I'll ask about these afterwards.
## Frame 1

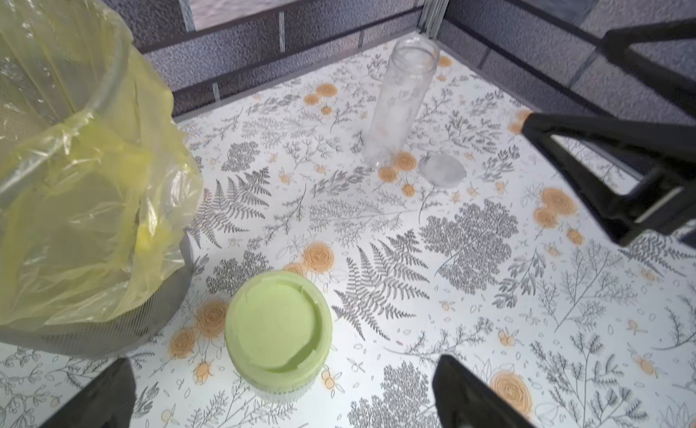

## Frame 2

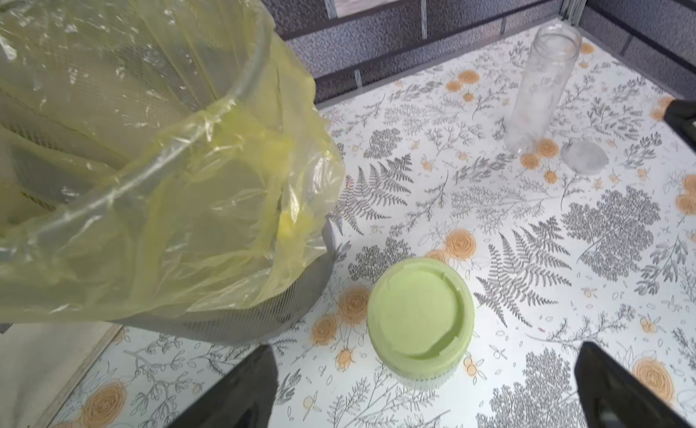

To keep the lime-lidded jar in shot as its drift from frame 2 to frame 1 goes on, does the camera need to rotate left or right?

left

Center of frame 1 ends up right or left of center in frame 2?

right

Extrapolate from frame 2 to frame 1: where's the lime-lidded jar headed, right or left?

left

